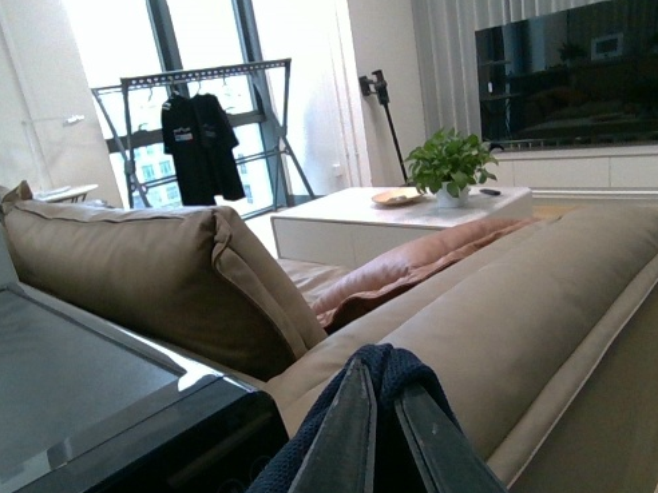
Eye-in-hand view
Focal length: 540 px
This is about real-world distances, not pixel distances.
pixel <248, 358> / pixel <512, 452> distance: 374 mm
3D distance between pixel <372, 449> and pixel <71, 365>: 398 mm
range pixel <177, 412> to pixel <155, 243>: 480 mm
